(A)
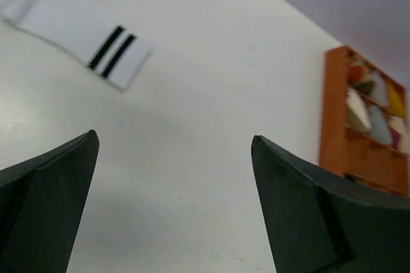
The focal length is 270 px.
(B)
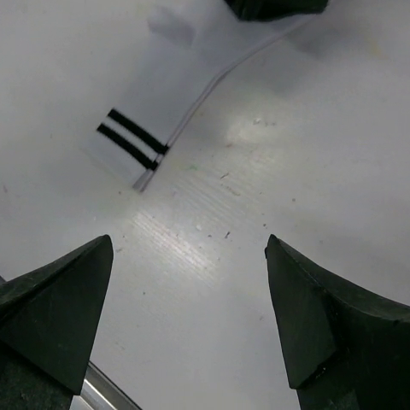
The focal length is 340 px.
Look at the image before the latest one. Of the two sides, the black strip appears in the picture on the left.
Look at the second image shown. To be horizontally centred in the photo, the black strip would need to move right.
